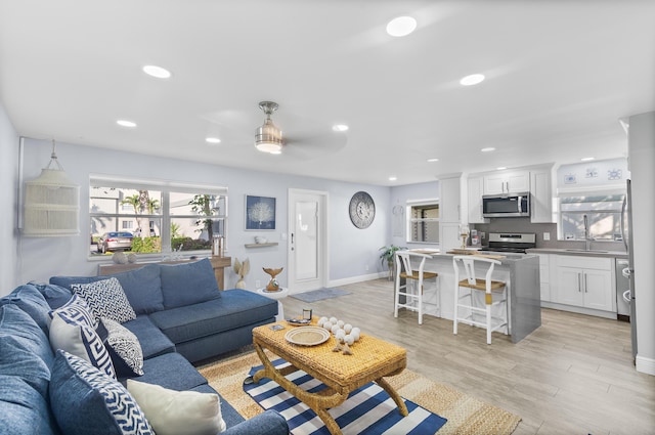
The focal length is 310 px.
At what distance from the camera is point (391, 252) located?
25.1ft

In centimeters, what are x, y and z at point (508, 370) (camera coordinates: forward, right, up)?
(283, 166, -140)

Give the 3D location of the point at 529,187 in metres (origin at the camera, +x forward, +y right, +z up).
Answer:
(5.37, 3.52, 0.52)

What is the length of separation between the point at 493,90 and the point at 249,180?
4148 mm

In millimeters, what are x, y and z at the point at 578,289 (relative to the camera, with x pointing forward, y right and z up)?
(4652, 3786, -1079)

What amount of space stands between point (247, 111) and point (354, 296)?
13.6ft

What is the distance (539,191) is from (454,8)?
16.0ft

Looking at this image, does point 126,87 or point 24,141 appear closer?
point 126,87

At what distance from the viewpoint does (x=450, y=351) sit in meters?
3.25

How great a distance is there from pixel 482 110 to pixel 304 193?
4.12 meters

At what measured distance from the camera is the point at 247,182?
5480 mm

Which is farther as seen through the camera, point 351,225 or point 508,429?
point 351,225

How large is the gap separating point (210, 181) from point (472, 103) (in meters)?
3.99

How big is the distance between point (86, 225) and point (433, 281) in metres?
4.76

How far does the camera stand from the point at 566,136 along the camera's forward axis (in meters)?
3.52

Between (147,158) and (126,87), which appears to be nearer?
(126,87)

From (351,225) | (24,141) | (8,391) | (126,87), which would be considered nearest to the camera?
(8,391)

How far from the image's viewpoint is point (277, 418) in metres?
1.16

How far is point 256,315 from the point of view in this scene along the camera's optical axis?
3.29 meters

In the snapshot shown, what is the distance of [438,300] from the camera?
4.43 meters

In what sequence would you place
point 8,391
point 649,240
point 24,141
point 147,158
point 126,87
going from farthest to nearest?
point 147,158
point 24,141
point 649,240
point 126,87
point 8,391

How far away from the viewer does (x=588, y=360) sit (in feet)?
9.92

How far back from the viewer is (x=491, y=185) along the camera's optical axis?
581 cm
